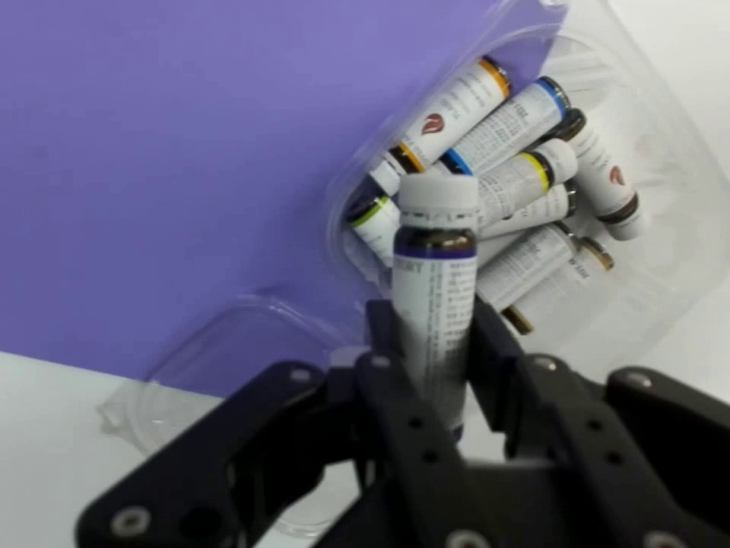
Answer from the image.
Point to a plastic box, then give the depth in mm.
(686, 243), 348 mm
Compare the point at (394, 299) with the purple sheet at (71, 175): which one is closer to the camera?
the point at (394, 299)
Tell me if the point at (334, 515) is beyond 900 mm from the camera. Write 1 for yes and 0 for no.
0
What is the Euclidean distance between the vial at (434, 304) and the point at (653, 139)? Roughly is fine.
230 mm
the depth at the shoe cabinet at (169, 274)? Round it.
no shoe cabinet in view
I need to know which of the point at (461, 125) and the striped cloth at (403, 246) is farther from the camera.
striped cloth not found
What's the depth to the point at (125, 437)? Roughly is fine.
324 mm
